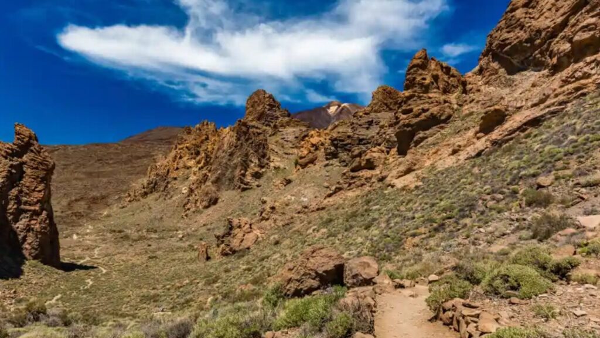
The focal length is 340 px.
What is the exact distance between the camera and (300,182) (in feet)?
150

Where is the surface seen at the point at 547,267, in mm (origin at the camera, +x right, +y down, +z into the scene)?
(5575, 2224, 7621)

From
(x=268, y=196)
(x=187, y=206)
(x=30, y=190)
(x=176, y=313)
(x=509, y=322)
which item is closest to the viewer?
(x=509, y=322)

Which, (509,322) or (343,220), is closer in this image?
(509,322)

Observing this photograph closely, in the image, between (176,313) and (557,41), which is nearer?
(176,313)

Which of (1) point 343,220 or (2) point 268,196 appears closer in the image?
(1) point 343,220

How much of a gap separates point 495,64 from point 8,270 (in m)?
43.4

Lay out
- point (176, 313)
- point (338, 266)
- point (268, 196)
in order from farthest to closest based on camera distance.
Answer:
point (268, 196)
point (176, 313)
point (338, 266)

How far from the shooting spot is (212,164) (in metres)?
65.0

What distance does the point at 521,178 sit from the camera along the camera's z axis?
54.7 feet

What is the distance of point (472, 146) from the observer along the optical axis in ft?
80.0

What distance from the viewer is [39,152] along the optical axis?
33.2m

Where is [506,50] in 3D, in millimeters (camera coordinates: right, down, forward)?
(18712, -10749, 30656)

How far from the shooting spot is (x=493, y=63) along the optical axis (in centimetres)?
3209

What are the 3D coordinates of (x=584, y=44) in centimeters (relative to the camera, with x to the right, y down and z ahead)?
(1809, -788, 2152)

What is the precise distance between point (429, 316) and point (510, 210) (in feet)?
31.0

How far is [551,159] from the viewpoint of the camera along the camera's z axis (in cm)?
1644

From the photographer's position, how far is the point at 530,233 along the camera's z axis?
11883 millimetres

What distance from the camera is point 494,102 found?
94.0ft

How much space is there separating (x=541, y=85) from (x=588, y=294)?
23085mm

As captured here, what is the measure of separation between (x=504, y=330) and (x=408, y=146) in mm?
27480

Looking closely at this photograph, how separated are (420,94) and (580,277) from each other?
29.7 metres

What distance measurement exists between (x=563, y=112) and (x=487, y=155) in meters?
4.65
